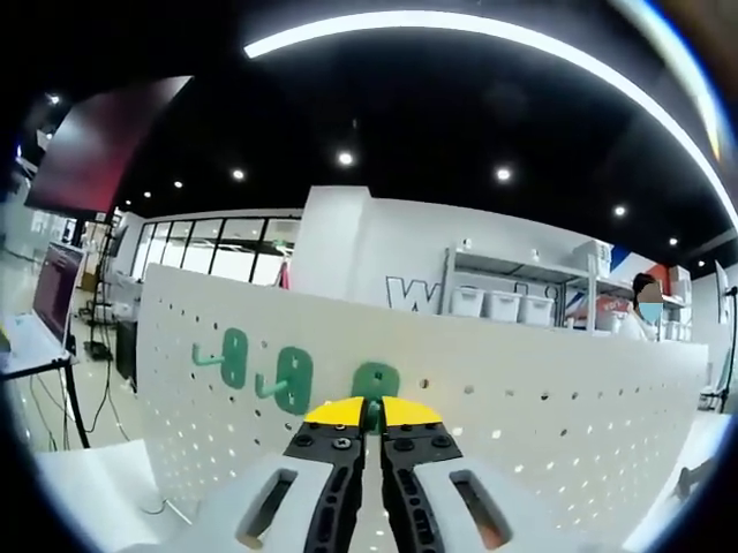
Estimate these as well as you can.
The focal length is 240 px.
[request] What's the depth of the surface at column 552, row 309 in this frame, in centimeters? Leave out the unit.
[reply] 222.7
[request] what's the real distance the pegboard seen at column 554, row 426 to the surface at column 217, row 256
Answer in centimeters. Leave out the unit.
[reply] 467.4
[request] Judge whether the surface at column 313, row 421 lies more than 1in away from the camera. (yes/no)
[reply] Yes
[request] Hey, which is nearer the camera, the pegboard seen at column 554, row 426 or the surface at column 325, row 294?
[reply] pegboard seen at column 554, row 426
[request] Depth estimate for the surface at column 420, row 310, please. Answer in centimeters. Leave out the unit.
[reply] 249.9
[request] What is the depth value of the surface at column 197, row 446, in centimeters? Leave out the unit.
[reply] 14.6
